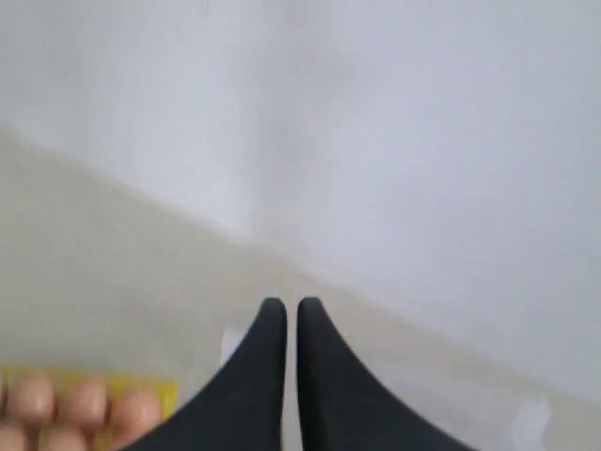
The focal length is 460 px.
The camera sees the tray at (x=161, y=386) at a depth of 21.3 inches.
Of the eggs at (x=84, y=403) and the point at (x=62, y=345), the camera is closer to the eggs at (x=84, y=403).
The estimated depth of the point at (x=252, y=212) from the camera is 28.4 inches.
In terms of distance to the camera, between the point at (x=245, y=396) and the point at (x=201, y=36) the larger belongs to the point at (x=201, y=36).
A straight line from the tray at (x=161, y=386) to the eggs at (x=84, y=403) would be 4.5 inches long.
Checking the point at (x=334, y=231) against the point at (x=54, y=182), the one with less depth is the point at (x=334, y=231).
